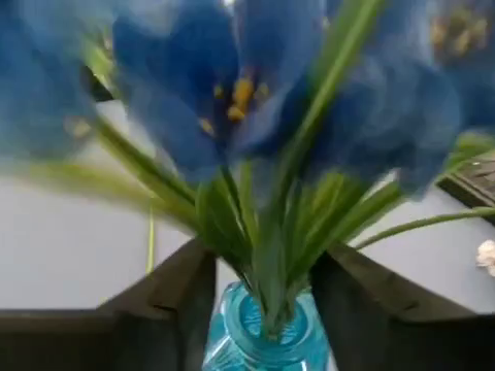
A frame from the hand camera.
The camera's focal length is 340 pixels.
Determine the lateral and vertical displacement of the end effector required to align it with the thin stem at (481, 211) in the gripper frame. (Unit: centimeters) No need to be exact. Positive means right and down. (28, 11)
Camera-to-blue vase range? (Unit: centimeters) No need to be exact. 15
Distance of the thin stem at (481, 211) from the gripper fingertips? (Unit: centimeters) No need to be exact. 39
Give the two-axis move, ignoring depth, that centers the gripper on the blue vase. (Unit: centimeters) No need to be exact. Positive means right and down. (-1, 7)
